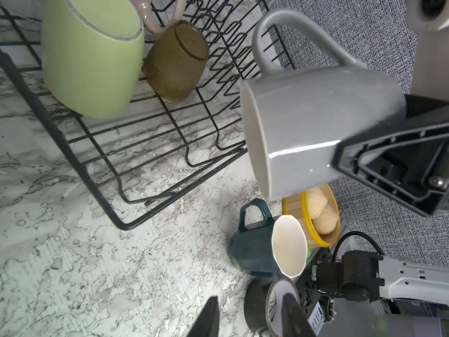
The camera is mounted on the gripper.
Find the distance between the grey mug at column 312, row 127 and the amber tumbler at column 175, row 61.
22.9 cm

